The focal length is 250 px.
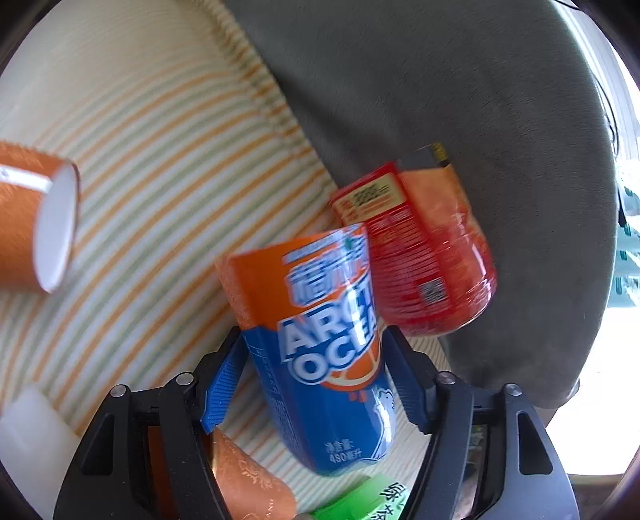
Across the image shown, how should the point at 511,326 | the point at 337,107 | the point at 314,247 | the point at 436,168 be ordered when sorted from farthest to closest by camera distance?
the point at 511,326 → the point at 337,107 → the point at 436,168 → the point at 314,247

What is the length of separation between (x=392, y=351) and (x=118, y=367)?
5.14 inches

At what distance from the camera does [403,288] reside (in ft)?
0.42

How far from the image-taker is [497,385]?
0.953 feet

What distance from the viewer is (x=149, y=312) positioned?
0.10m

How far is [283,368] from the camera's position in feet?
0.26

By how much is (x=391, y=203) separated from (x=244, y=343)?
0.10 m

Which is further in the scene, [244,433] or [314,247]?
[244,433]

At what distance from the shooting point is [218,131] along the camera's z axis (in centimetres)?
11.5

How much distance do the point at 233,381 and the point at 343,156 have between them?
157mm

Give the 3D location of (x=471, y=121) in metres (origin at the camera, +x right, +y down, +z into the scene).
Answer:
(0.091, -0.084, 0.104)

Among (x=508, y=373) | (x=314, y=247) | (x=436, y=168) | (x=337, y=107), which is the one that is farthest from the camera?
(x=508, y=373)

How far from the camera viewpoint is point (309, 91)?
138 millimetres

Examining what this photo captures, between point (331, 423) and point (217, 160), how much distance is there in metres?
0.13

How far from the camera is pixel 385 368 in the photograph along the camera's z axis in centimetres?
9.8

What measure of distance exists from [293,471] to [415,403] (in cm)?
12.8

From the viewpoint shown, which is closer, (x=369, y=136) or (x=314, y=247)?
(x=314, y=247)

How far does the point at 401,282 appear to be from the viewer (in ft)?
0.42

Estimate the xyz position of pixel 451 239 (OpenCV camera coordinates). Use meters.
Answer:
(0.068, -0.013, 0.109)

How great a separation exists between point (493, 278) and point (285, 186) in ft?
0.46

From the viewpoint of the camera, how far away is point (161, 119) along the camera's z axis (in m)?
0.10

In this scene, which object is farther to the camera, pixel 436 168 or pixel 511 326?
pixel 511 326

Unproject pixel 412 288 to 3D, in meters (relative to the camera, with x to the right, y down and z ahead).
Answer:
(0.052, 0.012, 0.125)
